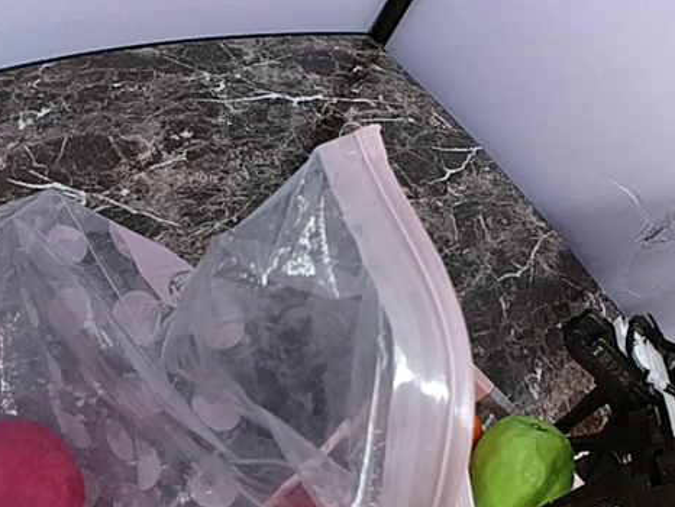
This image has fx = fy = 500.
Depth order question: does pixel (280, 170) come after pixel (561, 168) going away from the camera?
No
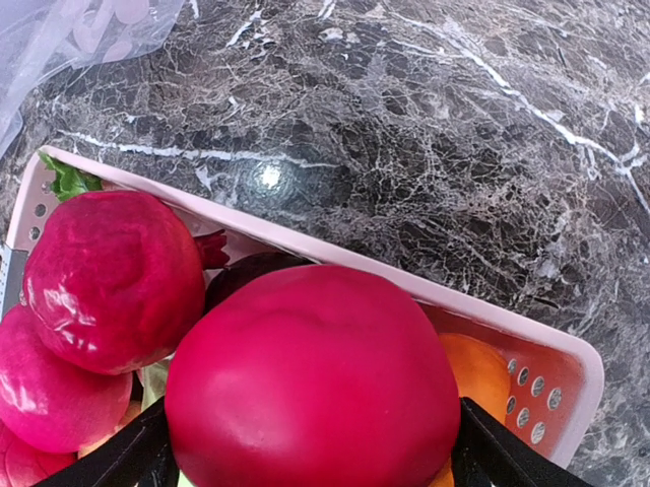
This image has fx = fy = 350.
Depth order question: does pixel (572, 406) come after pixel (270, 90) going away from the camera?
No
